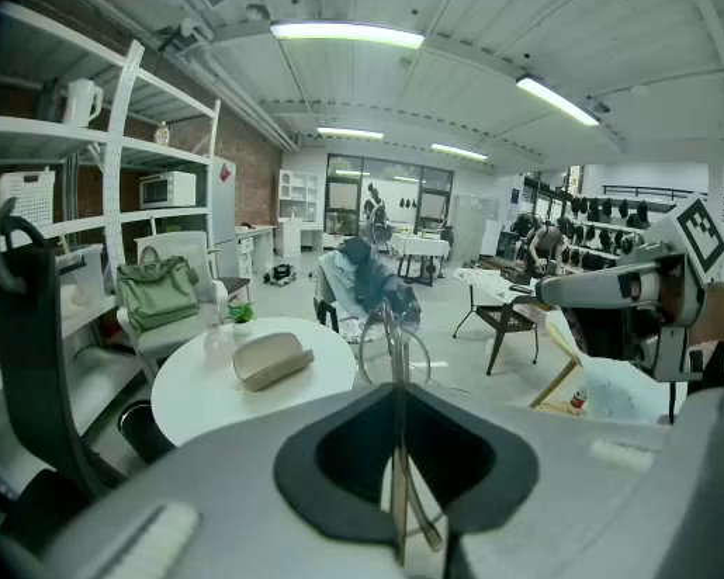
The camera is separated from the table near [211, 402] by 0.4 m.
Along the camera's viewing axis, the point at [347, 97] is 2.6 m out.
Of the pair the point at [359, 111] and the case near [273, 357], the one farther out is the point at [359, 111].
Between the point at [425, 235] and the point at [336, 226], the greater distance from the camera belongs to the point at [336, 226].
The scene depth at the point at [339, 170] is 4.6 m.
From the camera's viewpoint, the closer of the point at [354, 113] and the point at [492, 210] is the point at [354, 113].
